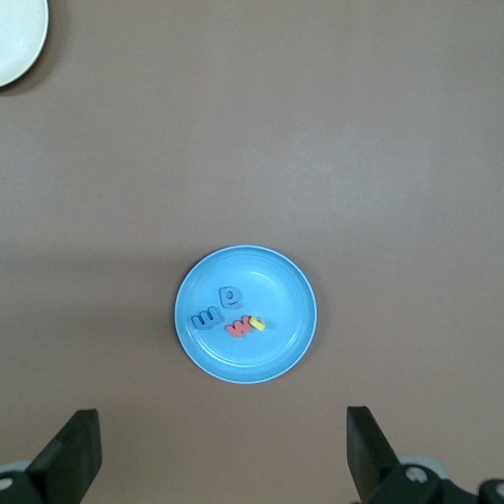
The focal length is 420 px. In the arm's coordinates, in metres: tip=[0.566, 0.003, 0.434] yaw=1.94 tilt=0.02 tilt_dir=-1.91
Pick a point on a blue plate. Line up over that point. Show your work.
Blue plate: at (282, 293)
Spot straight below the gripper: (247, 272)
Gap right in the picture ~ 0.049 m
Gap up in the picture ~ -0.031 m
Picture right, in the arm's axes = (cos(yaw), sin(yaw)) = (cos(1.94), sin(1.94)) = (-0.361, 0.933)
Picture up, in the arm's axes = (-sin(yaw), cos(yaw)) = (-0.933, -0.361)
Move = gap right * picture right + gap up * picture up = 0.049 * (-0.361, 0.933) + (-0.031) * (-0.933, -0.361) = (0.011, 0.057) m
New position = tip + move = (0.566, 0.003) + (0.011, 0.057) = (0.577, 0.060) m
Distance to move = sqrt(0.011**2 + 0.057**2) = 0.058 m
Lined up before the move (within 0.02 m)? 0.058 >= 0.02, so no
